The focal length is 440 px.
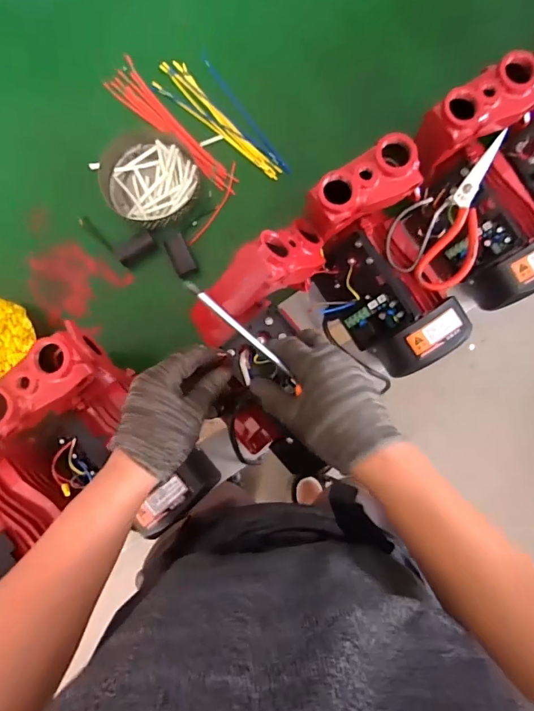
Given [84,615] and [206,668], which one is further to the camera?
[84,615]

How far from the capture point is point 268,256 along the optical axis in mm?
435

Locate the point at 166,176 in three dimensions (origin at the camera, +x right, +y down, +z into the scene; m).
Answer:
(-0.145, -0.258, 0.640)

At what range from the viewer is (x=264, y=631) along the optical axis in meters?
0.27

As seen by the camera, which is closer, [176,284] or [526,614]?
[526,614]

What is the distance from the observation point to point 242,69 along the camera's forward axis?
796 mm

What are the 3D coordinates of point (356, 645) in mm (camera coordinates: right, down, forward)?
(49, 161, 246)

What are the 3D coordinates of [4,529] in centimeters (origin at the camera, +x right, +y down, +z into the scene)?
(-30.7, 20.4, 51.8)

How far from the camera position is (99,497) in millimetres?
366

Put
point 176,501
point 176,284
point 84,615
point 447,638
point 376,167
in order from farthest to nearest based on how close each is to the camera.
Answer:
point 176,284 > point 176,501 > point 376,167 > point 84,615 > point 447,638

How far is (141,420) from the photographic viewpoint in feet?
1.28

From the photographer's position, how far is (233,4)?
0.74 m

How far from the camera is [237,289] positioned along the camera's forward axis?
464mm

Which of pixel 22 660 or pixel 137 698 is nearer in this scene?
pixel 137 698

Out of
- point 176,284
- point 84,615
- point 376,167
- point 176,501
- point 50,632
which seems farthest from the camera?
point 176,284

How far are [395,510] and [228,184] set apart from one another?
507 mm

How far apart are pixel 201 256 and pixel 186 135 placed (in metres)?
0.18

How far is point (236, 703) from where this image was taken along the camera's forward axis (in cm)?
21.8

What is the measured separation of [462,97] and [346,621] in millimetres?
485

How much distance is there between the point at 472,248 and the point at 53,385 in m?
0.49

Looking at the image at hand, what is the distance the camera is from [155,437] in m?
0.39

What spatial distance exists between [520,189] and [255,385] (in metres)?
0.41

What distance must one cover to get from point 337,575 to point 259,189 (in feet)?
1.75
